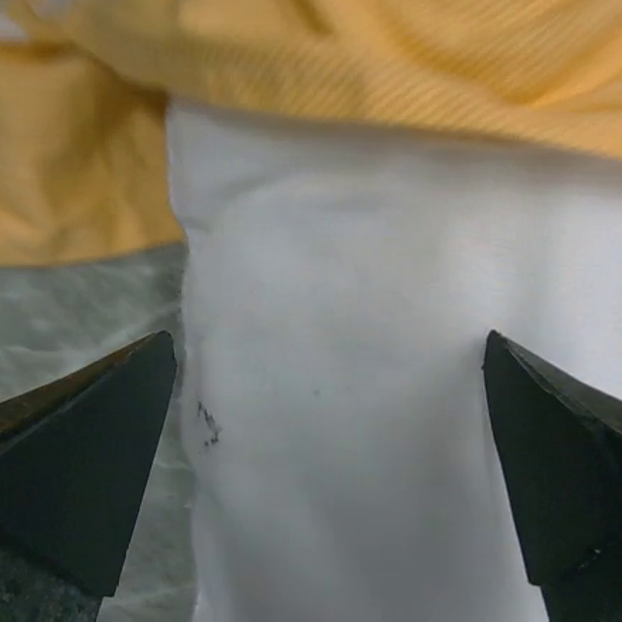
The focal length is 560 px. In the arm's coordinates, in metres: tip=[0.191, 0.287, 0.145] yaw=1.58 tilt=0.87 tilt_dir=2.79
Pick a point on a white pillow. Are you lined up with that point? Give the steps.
White pillow: pixel (448, 367)
Spot straight below the gripper: (293, 330)
Error right in the image ≈ 0.039 m
Error up in the image ≈ -0.009 m
Image right, in the arm's axes = (cos(yaw), sin(yaw)) = (cos(1.58), sin(1.58)) = (-0.009, 1.000)
Image up, in the arm's axes = (-sin(yaw), cos(yaw)) = (-1.000, -0.009)
Move = error right × image right + error up × image up = 0.039 × (-0.009, 1.000) + (-0.009) × (-1.000, -0.009) = (0.009, 0.039) m
Goal = tip + move = (0.191, 0.287) + (0.009, 0.039) = (0.200, 0.326) m
Distance to move = √(0.009² + 0.039²) = 0.040 m
Lined up (within 0.02 m)? 0.040 ≥ 0.02, so no
